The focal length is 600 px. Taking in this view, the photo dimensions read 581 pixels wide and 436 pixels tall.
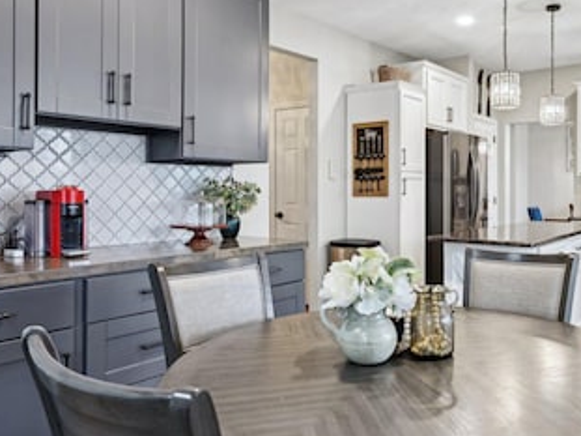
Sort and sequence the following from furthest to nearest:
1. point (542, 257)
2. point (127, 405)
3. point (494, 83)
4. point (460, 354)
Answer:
point (494, 83), point (542, 257), point (460, 354), point (127, 405)

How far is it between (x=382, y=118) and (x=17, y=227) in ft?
9.95

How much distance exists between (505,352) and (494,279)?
2.27 ft

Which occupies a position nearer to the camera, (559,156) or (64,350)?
(64,350)

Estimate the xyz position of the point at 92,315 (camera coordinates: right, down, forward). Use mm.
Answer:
(-732, 354, 2437)

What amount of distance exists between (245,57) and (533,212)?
11.2 feet

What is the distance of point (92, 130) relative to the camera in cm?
308

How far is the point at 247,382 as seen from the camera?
1355 mm

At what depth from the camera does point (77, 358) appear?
2.43m

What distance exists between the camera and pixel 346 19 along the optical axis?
4.88 meters

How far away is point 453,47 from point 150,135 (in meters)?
3.63

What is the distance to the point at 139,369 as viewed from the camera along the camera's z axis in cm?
262

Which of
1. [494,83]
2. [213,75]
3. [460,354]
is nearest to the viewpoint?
[460,354]

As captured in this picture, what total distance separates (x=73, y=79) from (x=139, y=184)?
81 cm

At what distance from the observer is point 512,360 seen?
1.42 m

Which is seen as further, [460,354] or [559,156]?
[559,156]

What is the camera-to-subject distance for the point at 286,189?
550 cm

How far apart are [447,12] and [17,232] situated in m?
3.46

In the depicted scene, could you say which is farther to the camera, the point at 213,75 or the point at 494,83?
the point at 494,83

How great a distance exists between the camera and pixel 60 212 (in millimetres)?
2698

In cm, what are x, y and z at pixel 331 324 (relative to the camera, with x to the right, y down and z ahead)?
(10, 24, 144)

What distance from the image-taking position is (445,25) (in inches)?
195

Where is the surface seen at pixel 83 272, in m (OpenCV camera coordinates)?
(-0.76, 0.19, 2.39)
